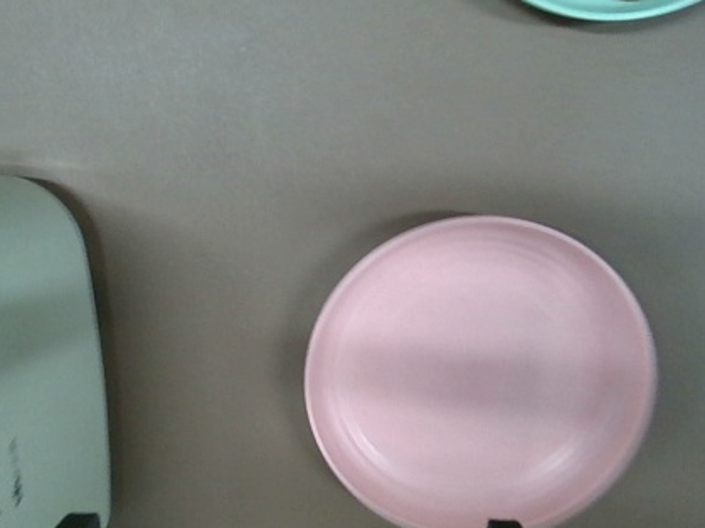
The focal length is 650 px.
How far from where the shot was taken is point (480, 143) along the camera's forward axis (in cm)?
37.2

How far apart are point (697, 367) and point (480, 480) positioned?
148 millimetres

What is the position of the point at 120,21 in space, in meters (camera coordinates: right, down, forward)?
(-0.128, -0.134, 0.364)

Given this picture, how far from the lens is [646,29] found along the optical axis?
358 mm

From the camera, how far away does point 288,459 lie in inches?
16.24

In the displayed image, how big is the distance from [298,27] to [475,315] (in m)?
0.190

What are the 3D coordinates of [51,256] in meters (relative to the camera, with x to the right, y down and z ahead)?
(-0.155, -0.004, 0.332)

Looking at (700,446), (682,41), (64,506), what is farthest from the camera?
(700,446)

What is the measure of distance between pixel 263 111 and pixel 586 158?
183 mm

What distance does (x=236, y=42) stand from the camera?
1.196 ft

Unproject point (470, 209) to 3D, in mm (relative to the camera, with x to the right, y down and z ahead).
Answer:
(67, -31, 380)

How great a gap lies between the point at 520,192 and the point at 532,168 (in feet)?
0.047

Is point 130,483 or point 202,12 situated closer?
point 202,12

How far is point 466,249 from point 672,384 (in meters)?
0.153

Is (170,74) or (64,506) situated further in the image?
(170,74)

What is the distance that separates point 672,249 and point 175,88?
0.976 feet

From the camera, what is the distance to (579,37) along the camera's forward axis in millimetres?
360

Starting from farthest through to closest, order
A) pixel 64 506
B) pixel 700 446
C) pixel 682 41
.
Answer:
pixel 700 446
pixel 682 41
pixel 64 506

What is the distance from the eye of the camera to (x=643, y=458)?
0.405 metres

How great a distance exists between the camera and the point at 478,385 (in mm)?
396

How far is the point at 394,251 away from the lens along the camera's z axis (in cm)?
37.6

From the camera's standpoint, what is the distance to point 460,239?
375 mm
